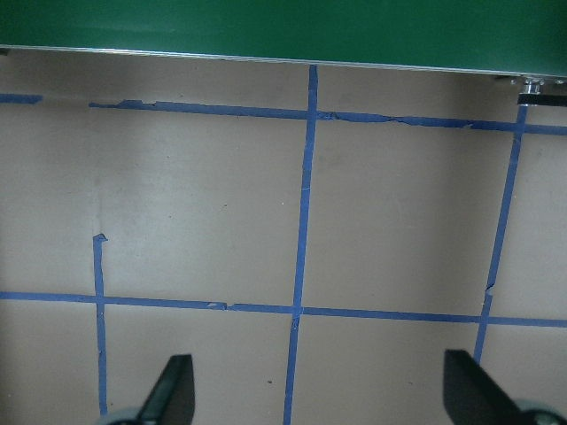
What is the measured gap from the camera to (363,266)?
0.509 meters

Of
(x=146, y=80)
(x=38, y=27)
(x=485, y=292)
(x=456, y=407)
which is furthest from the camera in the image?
(x=485, y=292)

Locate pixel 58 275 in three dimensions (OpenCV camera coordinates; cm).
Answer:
(-28.5, 8.0, 51.0)

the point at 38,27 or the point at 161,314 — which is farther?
the point at 161,314

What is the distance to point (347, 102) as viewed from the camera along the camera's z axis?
18.36 inches

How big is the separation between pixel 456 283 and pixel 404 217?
0.365 ft

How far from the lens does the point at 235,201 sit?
1.608 ft

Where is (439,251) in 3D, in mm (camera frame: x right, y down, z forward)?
(188, 49, 505)

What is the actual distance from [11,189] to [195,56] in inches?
11.32

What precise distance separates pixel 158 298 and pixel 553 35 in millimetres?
516

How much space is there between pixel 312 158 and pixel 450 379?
14.27 inches

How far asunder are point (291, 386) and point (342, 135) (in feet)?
1.093

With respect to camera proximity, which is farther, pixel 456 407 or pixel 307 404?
pixel 307 404

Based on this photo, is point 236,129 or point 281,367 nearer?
point 236,129

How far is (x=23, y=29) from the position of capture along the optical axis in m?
0.381

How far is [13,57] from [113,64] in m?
0.112

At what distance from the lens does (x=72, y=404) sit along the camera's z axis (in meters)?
0.549

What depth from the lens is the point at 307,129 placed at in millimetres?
473

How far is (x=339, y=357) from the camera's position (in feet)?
1.756

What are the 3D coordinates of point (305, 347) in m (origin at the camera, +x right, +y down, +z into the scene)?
(0.023, 0.176, 0.532)

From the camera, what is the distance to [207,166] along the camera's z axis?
481 millimetres

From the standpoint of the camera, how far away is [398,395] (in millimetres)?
547

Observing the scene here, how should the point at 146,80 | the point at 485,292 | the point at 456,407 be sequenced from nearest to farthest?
the point at 456,407 → the point at 146,80 → the point at 485,292
